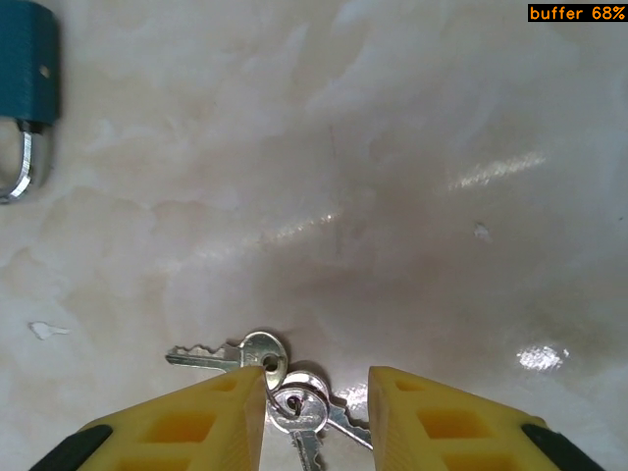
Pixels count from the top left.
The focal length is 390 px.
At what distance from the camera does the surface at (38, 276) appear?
138 millimeters.
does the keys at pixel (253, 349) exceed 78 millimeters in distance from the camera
Yes.
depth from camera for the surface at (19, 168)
133 millimeters.
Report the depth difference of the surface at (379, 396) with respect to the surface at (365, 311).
-35 millimeters.
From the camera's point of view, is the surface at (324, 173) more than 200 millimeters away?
No.
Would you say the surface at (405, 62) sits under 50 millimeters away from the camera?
No.
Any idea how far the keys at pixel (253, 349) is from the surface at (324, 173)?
60 millimeters.
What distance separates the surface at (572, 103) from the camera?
98 millimeters.
